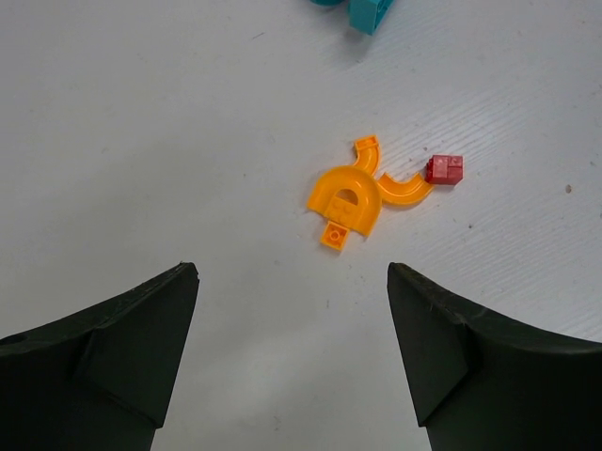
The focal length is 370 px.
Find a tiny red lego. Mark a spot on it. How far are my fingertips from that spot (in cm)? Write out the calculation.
Where the fingertips would meet: at (289, 270), depth: about 14.9 cm
Tiny red lego: at (444, 168), depth: about 24.2 cm
Forward = object depth - fingertip depth = 24.2 - 14.9 = 9.3 cm
Right of the fingertips: about 9.9 cm
Down from the fingertips: about -5.7 cm
Distance = sqrt(forward^2 + right^2 + down^2) = sqrt(9.3^2 + 9.9^2 + (-5.7)^2) = 14.7 cm
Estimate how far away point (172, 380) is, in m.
0.124
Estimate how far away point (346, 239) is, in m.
0.255
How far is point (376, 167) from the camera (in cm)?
25.5
